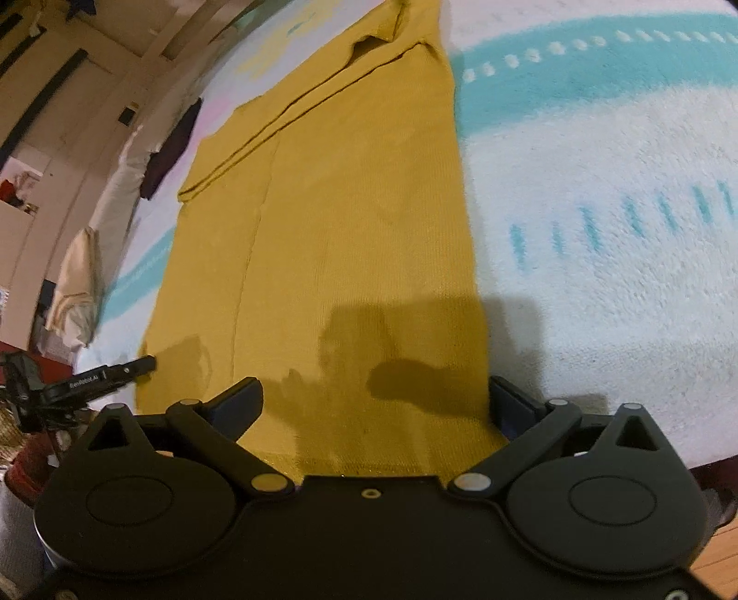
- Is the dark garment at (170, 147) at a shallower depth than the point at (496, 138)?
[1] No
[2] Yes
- [1]
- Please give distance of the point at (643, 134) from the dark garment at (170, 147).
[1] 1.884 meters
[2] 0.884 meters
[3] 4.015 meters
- [2]
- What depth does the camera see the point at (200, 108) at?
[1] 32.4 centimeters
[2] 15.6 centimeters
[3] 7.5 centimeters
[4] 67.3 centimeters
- [4]
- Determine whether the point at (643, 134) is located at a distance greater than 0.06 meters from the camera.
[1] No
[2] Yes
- [2]
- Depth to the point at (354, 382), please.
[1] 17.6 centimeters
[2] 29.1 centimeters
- [1]
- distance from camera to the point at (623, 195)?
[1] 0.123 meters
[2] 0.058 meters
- [1]
